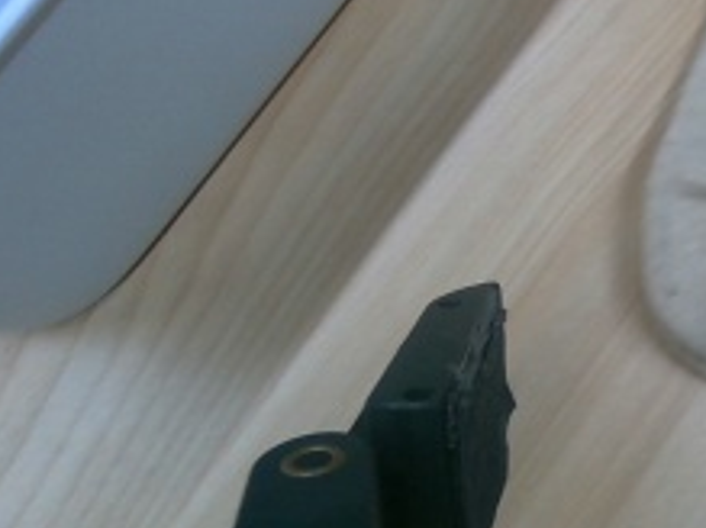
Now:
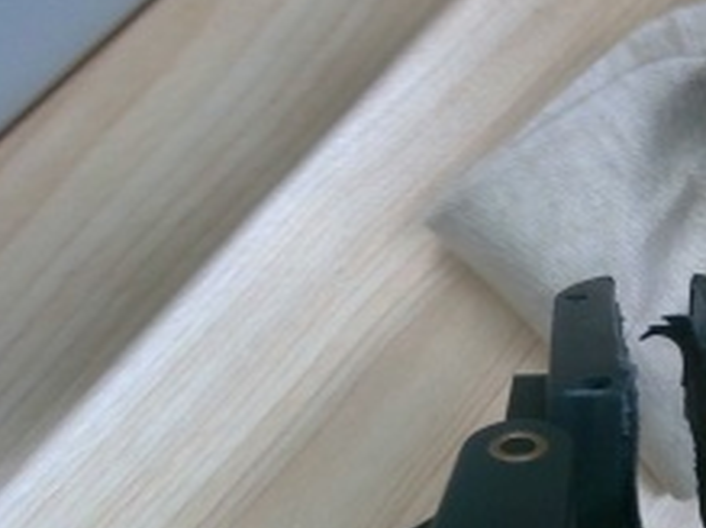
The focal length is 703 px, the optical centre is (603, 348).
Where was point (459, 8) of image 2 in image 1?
out of view
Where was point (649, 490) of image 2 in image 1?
out of view
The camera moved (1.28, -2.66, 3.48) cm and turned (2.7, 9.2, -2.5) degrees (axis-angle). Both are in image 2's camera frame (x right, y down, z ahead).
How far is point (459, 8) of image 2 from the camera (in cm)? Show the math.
Match in image 1: out of view, so can't triangulate
Depth ≈ 16.6 cm
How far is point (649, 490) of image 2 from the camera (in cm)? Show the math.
Match in image 1: out of view, so can't triangulate
Depth ≈ 16.4 cm
